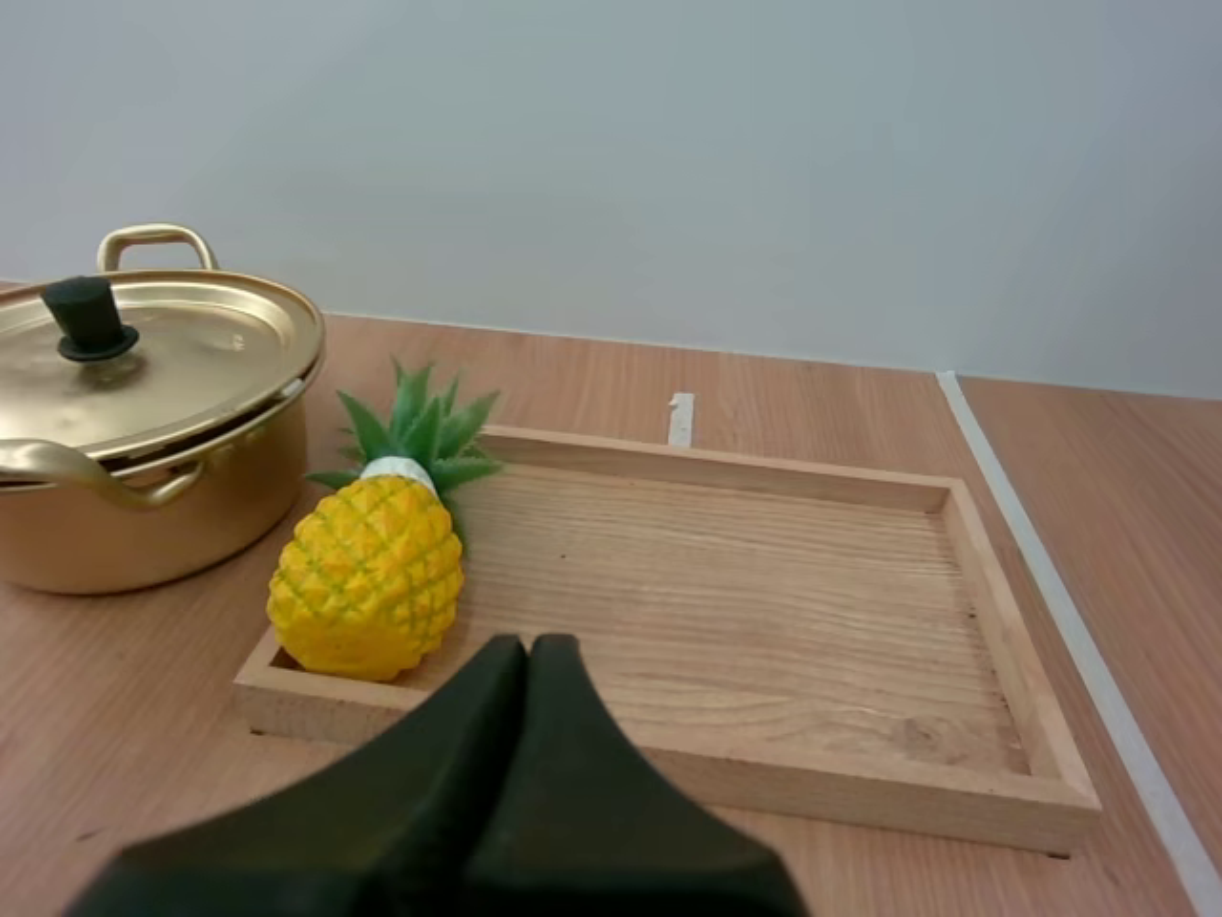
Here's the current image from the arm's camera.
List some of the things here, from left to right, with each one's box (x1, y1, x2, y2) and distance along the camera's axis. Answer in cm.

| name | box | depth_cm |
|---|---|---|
| gold pot lid | [0, 224, 323, 460] | 28.3 |
| gold metal pot | [0, 224, 323, 594] | 25.6 |
| wooden tray | [235, 430, 1100, 854] | 27.4 |
| yellow toy pineapple | [267, 365, 500, 680] | 21.6 |

